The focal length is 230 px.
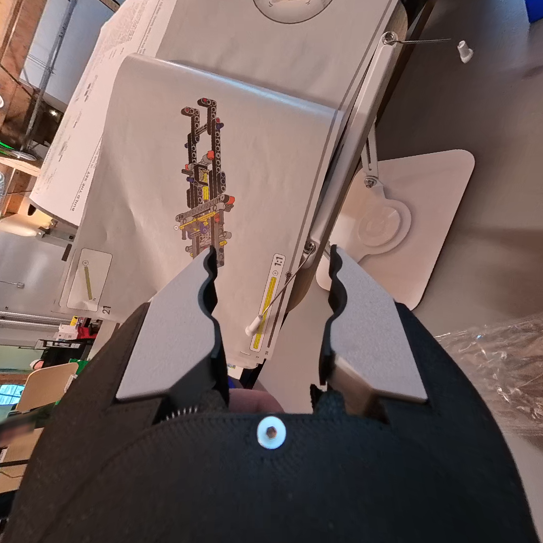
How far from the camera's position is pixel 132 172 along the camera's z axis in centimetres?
20.2

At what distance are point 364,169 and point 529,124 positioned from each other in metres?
0.17

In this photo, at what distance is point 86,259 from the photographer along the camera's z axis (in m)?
0.21

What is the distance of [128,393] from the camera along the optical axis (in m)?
0.06

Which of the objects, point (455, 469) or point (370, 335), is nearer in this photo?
point (455, 469)

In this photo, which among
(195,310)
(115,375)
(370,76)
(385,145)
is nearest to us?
(115,375)

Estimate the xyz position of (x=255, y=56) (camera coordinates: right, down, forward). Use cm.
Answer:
(-1.5, -20.1, 21.7)

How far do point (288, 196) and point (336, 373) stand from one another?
151mm

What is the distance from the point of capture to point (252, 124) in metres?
0.19

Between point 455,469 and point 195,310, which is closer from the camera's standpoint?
point 455,469

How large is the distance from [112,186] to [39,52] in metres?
7.38

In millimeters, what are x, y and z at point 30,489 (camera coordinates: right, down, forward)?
(-47, 42, 45)

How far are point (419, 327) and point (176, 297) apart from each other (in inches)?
3.51

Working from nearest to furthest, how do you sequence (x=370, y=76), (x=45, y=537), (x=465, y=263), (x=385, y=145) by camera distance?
(x=45, y=537), (x=370, y=76), (x=465, y=263), (x=385, y=145)

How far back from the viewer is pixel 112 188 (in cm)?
20.4

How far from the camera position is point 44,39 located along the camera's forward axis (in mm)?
4478

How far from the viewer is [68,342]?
8.043 feet

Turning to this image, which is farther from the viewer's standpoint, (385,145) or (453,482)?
(385,145)

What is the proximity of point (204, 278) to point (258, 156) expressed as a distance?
0.13 m

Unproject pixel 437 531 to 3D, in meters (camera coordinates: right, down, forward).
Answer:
(0.027, 0.042, 0.037)

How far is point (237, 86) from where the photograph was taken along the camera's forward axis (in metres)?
0.19

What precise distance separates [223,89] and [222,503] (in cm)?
24.5

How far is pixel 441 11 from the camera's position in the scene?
0.38 metres
